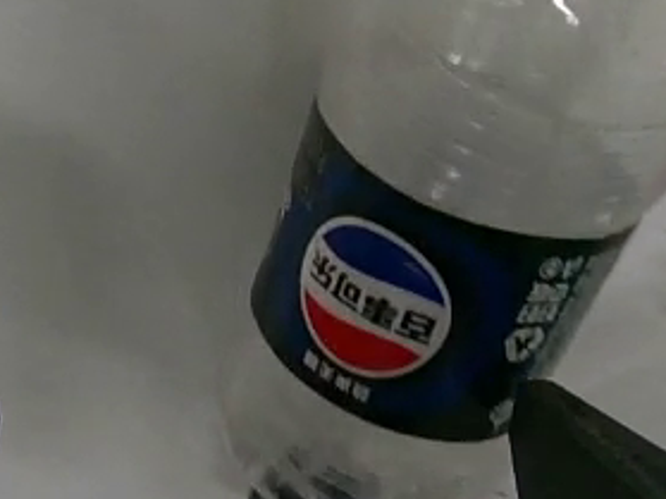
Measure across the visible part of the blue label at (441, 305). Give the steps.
Actual size ≈ 5.0 cm
Endpoints: (273, 237), (559, 353)
Apparent size = √((559 - 273)² + (353 - 237)²) = 309 px
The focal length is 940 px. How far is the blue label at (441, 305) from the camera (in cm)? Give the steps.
Depth = focal length · actual size / apparent size = 940 · 5.0 / 309 = 15.2 cm
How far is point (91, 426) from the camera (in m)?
0.234
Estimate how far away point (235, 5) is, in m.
0.175
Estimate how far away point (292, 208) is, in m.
0.153
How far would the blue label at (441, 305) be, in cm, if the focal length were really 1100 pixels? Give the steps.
Depth = focal length · actual size / apparent size = 1100 · 5.0 / 309 = 17.8 cm
